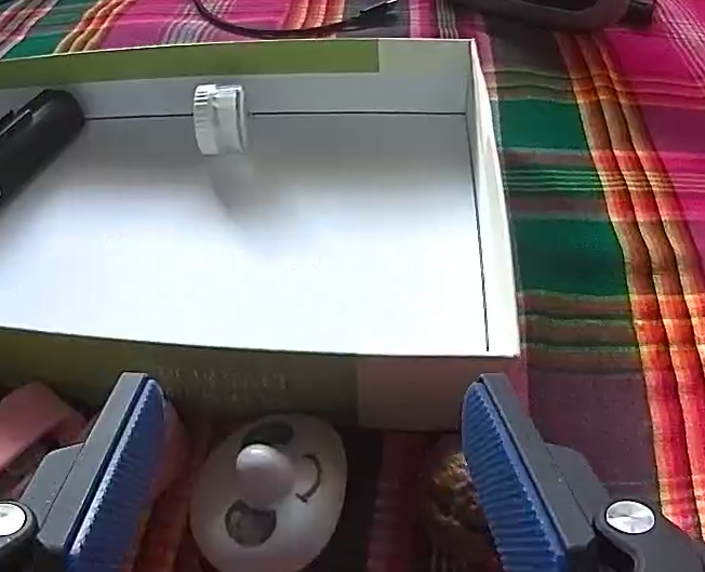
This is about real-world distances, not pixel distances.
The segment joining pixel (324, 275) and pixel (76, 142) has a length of 13.6 cm.
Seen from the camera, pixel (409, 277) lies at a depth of 20.8 cm.
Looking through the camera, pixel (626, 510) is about 8.1 cm away.
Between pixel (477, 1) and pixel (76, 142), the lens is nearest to pixel (76, 142).
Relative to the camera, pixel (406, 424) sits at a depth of 17.0 cm.
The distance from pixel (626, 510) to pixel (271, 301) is 14.1 cm.
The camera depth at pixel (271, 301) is 20.5 cm.
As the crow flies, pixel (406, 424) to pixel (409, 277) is 5.4 cm.
